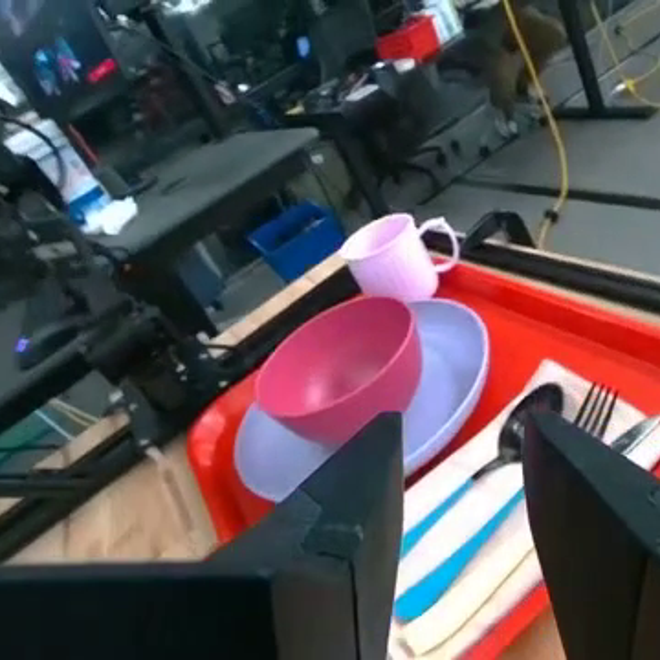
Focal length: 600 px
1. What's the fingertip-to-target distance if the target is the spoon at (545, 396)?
Around 13.5 in
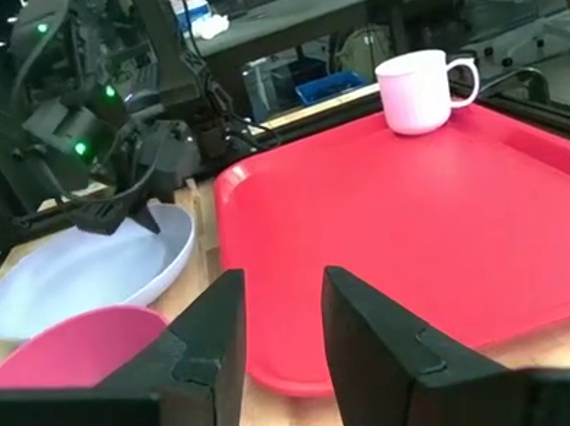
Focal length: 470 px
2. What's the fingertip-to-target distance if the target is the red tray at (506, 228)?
Around 14.5 in
